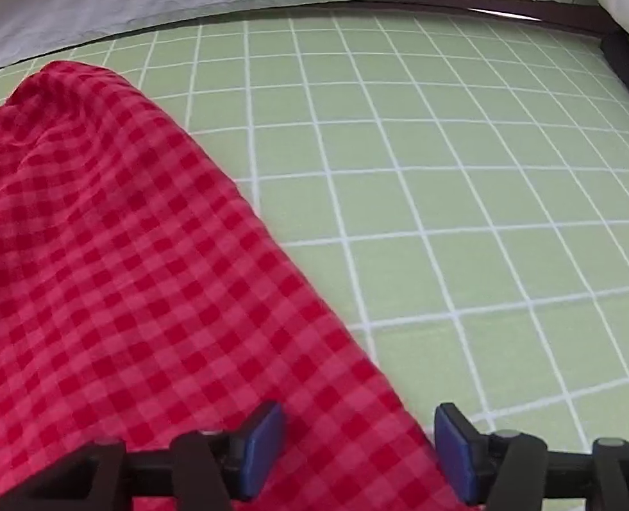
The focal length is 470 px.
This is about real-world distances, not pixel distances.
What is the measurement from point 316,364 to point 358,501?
4.6cm

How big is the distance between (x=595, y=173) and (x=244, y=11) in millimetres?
322

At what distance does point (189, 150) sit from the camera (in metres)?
0.22

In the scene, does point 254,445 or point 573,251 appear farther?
point 573,251

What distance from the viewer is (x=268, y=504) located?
0.13 metres

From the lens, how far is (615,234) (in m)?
0.23

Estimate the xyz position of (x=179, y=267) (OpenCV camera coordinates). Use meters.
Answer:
(-0.053, 0.004, 0.181)

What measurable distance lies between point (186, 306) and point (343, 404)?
0.227ft

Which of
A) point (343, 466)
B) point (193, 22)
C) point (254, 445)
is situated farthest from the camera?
point (193, 22)

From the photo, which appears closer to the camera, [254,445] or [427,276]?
[254,445]

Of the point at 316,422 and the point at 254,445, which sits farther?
the point at 316,422

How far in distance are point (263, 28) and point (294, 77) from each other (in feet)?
0.30

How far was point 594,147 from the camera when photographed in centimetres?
28.6

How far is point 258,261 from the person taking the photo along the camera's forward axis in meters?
0.18

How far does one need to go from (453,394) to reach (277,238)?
0.10m

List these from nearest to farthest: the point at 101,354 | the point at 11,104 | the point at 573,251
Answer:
the point at 101,354, the point at 573,251, the point at 11,104

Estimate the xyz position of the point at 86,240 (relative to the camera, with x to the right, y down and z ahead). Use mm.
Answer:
(-107, -8, 207)

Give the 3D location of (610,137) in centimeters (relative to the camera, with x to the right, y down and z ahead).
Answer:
(21.5, -9.2, 29.7)

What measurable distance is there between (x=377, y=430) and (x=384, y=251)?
0.10 metres

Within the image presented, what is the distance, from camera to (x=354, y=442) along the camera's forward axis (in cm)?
13.2

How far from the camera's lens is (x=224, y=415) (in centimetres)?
14.5

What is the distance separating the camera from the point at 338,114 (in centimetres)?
28.6

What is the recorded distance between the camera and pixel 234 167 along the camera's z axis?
0.827 ft
